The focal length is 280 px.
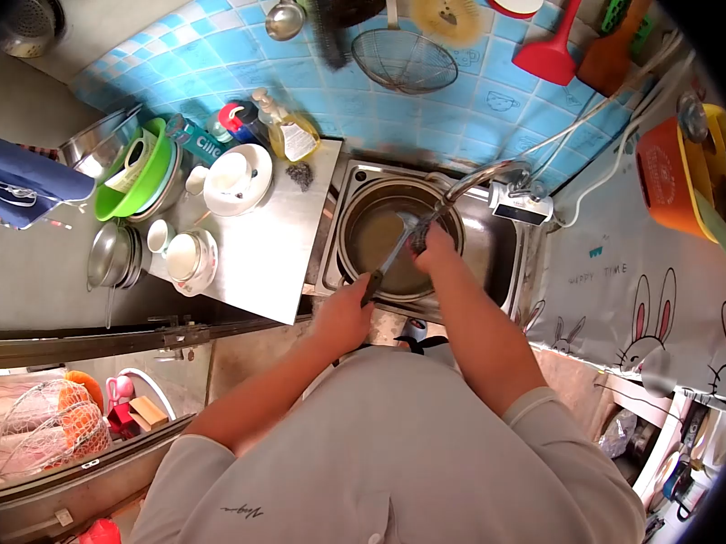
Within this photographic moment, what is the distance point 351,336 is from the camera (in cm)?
39.5

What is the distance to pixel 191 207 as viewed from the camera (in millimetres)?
763

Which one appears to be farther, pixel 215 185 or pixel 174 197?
pixel 174 197

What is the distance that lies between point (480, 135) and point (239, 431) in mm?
707

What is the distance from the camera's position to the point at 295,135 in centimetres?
59.0

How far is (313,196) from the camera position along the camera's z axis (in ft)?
2.253

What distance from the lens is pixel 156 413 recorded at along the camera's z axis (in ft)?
4.713

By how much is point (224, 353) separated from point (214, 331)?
40.07 inches

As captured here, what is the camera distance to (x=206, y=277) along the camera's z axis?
27.50 inches

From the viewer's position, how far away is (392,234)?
2.434 ft

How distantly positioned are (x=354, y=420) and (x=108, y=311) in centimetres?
91.9

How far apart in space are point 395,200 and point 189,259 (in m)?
0.582

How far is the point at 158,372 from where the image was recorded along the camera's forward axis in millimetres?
1492

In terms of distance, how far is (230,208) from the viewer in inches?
24.66

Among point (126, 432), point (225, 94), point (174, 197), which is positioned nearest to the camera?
point (225, 94)

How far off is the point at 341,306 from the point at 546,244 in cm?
58.2

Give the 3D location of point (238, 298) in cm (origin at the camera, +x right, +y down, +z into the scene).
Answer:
(-33.0, 6.9, 68.9)

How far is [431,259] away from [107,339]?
1.971 feet

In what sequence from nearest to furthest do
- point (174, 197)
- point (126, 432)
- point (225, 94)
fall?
point (225, 94), point (174, 197), point (126, 432)

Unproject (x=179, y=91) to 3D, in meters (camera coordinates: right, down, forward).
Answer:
(-0.484, -0.507, 0.519)

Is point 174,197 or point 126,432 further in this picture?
point 126,432

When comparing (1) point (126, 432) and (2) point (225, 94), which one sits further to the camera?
(1) point (126, 432)

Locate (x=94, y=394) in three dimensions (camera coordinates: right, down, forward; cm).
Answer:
(-195.4, 89.6, 115.9)
